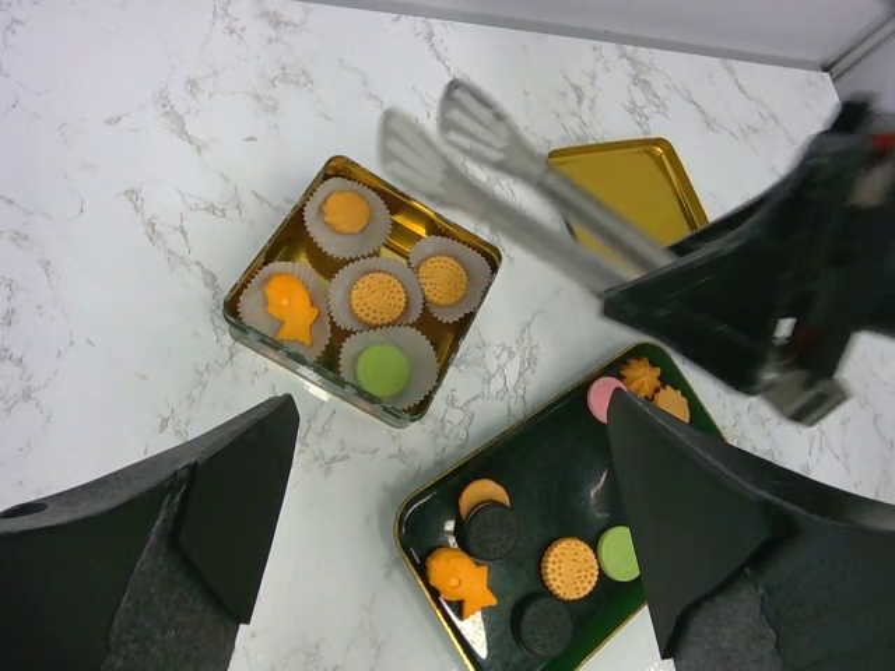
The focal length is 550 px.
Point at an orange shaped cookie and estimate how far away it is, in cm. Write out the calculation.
Position in the image: (457, 579)
Edges: (433, 551), (488, 606)
Span in pixels = √((488 - 433)² + (606 - 551)²) = 78 px
Real span ≈ 6.1 cm
Depth = focal length · real span / span in pixels = 550 · 6.1 / 78 = 43.0 cm
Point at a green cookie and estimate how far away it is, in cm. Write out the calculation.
Position in the image: (383, 369)
Edges: (355, 371), (409, 371)
Span in pixels = 409 - 355 = 54 px
Real span ≈ 4.4 cm
Depth = focal length · real span / span in pixels = 550 · 4.4 / 54 = 44.8 cm
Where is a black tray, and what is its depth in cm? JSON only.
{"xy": [551, 462], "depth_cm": 48.4}
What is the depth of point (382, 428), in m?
0.454
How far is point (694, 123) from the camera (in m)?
0.682
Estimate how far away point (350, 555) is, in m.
0.417
